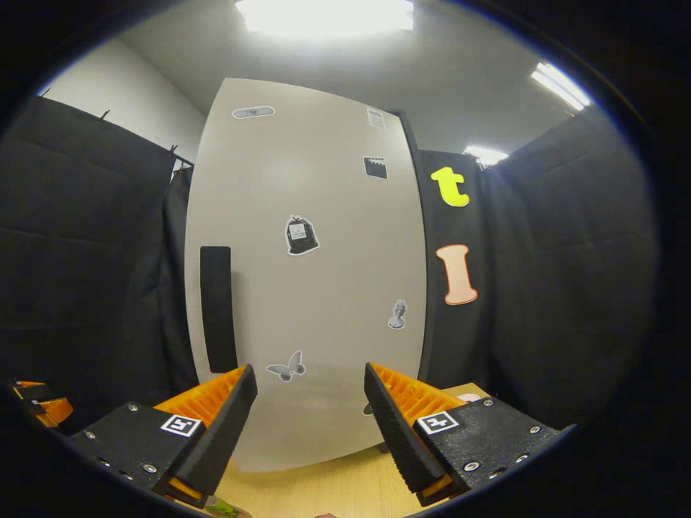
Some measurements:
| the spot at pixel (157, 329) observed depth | 0.651 m |
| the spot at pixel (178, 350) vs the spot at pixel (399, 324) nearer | The spot at pixel (399, 324) |
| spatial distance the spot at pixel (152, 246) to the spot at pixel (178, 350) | 0.540 m |
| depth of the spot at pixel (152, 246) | 0.759 m |
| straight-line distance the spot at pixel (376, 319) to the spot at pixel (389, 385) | 0.190 m |
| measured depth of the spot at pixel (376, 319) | 0.308 m |
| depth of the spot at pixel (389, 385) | 0.118 m |
